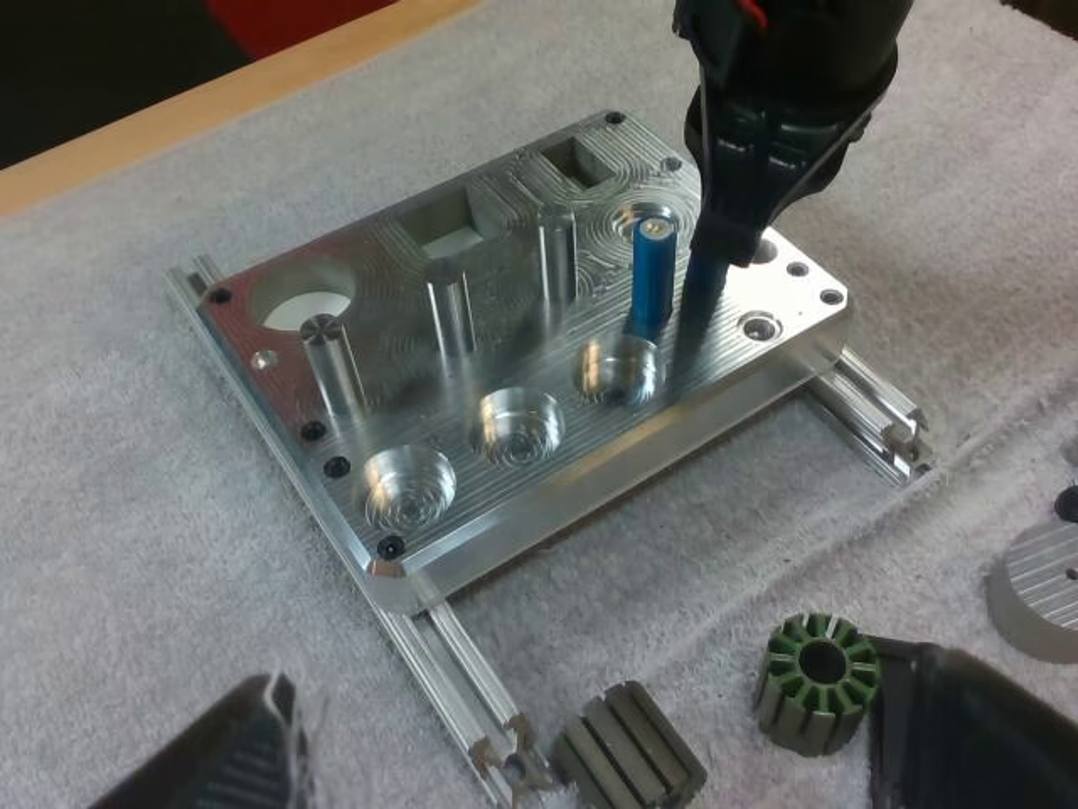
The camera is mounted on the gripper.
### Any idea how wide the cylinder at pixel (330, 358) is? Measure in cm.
Maybe 1.6 cm.

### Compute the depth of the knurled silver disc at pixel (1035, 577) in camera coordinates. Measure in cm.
Maybe 39.1 cm.

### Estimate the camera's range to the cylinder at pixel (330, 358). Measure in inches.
The cylinder at pixel (330, 358) sits about 15.3 in away.

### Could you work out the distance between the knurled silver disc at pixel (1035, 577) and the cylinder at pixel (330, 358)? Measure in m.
Just about 0.279 m.

